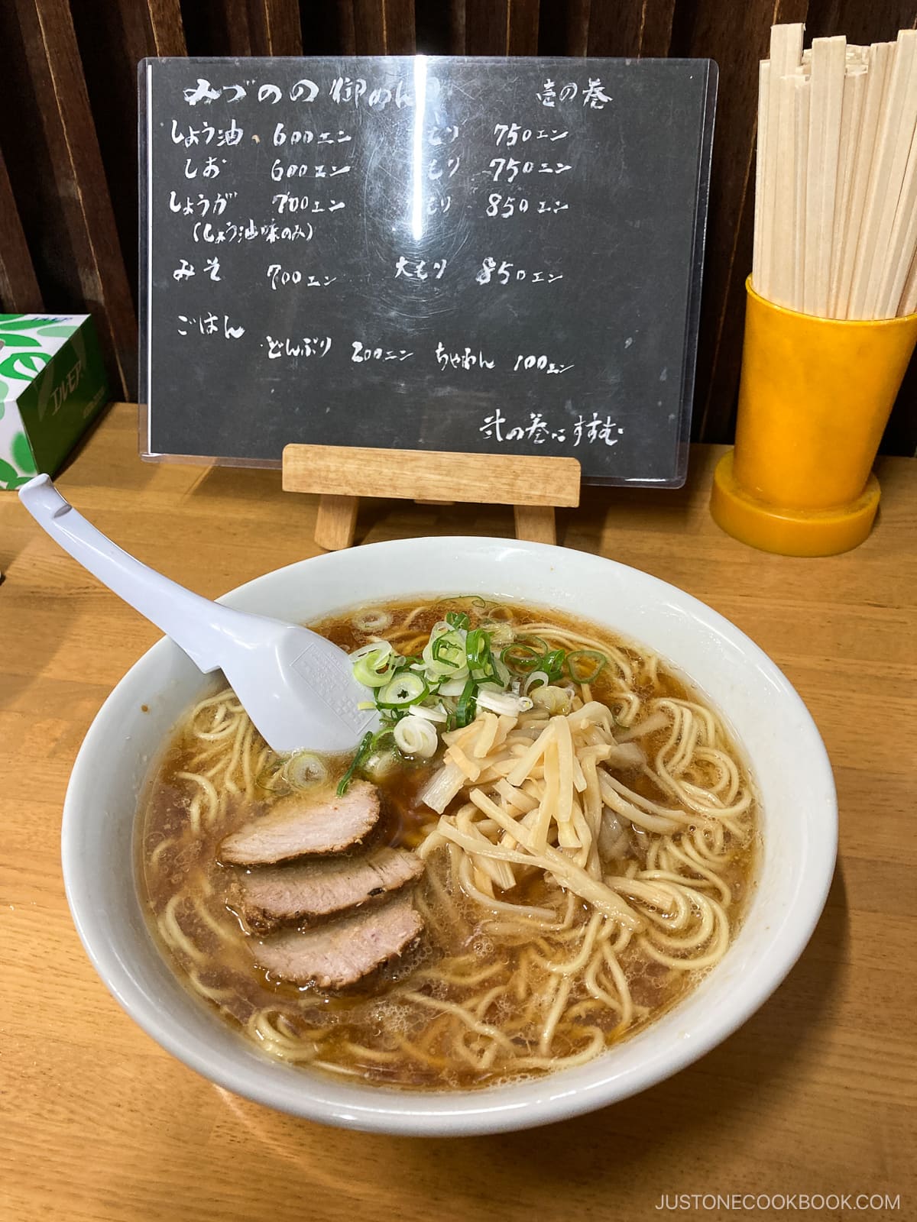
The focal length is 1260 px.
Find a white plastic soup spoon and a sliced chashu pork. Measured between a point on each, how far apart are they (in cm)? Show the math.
White plastic soup spoon: at (225, 639), depth ≈ 41.0 cm
Sliced chashu pork: at (323, 885), depth ≈ 37.2 cm
Difference across the image ≈ 8.0 cm
Depth difference = 41.0 − 37.2 = 3.8 cm
Distance = √(difference across the image² + depth difference²) = √(8.0² + 3.8²) = 8.9 cm
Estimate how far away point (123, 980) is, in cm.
31.8
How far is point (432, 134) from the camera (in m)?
0.472
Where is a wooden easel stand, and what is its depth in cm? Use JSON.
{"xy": [428, 484], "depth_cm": 49.3}
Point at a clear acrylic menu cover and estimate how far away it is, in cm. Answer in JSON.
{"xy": [423, 257], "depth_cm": 48.1}
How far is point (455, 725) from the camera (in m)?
0.408
